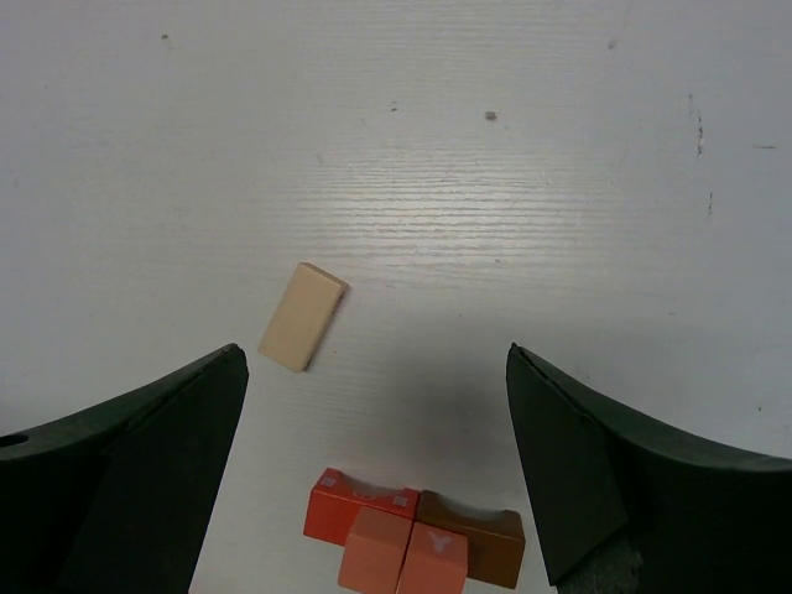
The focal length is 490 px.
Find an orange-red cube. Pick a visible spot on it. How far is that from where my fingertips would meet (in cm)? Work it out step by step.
Where the fingertips would meet: pixel (375, 358), depth: about 14.9 cm
Orange-red cube: pixel (378, 538), depth: about 23.9 cm
Ahead = object depth - fingertip depth = 23.9 - 14.9 = 9.0 cm
Right of the fingertips: about -0.3 cm
Down from the fingertips: about 9.9 cm
Total distance = sqrt(ahead^2 + right^2 + down^2) = sqrt(9.0^2 + (-0.3)^2 + 9.9^2) = 13.4 cm
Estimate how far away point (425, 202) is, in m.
0.283
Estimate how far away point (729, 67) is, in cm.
25.6
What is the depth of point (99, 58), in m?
0.308
